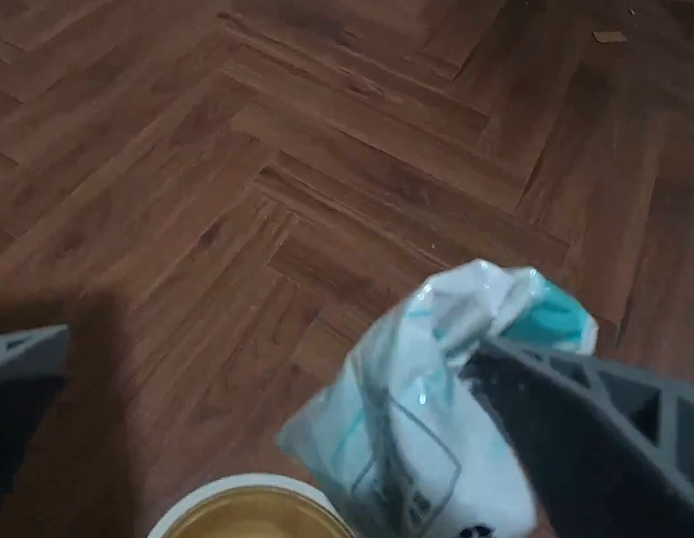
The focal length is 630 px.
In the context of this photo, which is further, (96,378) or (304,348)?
(304,348)

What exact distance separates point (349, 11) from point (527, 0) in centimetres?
46.9

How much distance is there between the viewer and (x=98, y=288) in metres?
0.86

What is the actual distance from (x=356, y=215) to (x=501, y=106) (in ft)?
1.41

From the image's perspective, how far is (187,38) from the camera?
1187mm

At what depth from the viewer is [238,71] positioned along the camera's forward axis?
3.798ft

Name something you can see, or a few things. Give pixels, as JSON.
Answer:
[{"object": "crumpled pale blue-white packet", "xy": [414, 435]}]

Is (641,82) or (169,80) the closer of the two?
(169,80)

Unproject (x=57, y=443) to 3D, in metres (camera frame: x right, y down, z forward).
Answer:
(-0.343, 0.217, 0.738)

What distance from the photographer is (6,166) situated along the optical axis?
3.077 ft

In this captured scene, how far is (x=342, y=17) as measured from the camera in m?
1.31

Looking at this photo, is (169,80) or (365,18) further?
(365,18)

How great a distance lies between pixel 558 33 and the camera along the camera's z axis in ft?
4.66

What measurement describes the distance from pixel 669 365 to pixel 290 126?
0.71 meters

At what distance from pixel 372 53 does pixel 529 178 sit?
40.9 cm

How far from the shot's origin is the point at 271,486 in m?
0.56

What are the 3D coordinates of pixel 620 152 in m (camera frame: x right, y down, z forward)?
(0.531, -0.214, 1.213)

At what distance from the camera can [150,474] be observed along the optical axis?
74.3 cm
